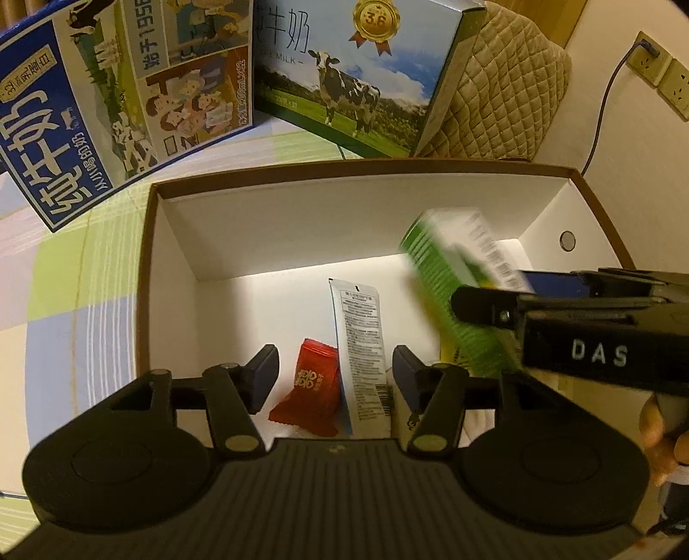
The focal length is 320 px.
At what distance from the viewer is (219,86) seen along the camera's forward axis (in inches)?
11.05

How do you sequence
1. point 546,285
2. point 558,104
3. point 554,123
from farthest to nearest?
point 554,123 → point 558,104 → point 546,285

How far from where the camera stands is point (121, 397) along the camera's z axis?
7.0cm

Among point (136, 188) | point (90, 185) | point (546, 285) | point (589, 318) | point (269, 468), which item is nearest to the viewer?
point (269, 468)

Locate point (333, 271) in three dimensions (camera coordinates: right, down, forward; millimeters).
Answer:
(-3, -2, 274)

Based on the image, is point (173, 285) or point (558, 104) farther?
point (558, 104)

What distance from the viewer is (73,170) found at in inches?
8.89

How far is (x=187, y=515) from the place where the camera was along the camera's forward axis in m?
0.038

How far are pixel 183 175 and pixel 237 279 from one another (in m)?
0.151

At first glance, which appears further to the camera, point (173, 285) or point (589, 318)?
point (173, 285)

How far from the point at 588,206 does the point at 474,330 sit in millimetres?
191

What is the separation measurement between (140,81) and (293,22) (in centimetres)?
16.5

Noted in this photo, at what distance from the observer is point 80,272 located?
239 mm

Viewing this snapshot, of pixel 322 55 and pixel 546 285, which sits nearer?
pixel 546 285

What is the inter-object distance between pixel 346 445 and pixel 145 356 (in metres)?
0.101

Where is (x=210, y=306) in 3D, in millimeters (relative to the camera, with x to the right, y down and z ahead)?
(-101, 26, 243)

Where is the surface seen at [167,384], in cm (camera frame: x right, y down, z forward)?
(-4.9, 3.2, 8.0)

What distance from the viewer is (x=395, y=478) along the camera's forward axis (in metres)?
0.050

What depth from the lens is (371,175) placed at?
191mm

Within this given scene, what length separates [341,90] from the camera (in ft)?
0.980

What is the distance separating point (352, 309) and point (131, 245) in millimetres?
216

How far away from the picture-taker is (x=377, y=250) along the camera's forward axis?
0.899 ft

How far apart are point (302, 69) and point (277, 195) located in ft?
0.688
